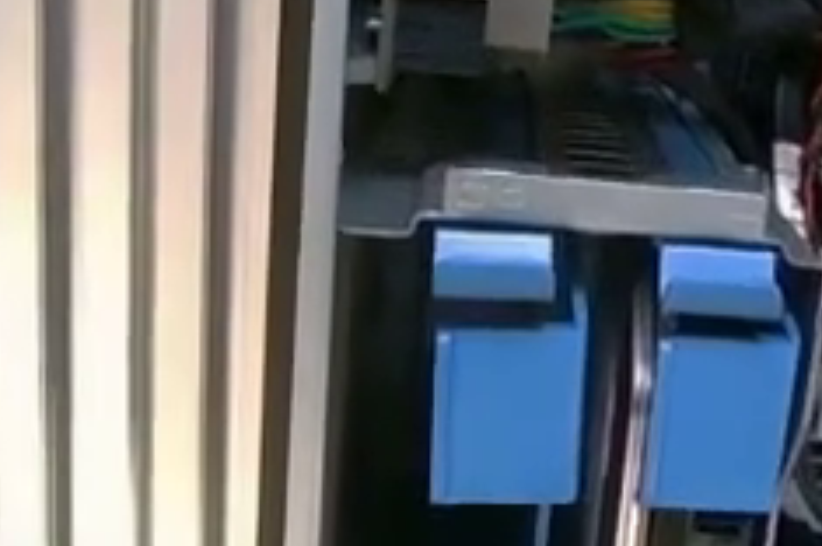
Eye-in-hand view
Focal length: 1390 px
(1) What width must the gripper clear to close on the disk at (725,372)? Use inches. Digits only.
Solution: 0.8
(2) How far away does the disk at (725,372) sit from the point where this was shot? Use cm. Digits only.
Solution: 19.5
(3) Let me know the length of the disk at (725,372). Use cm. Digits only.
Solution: 3.9
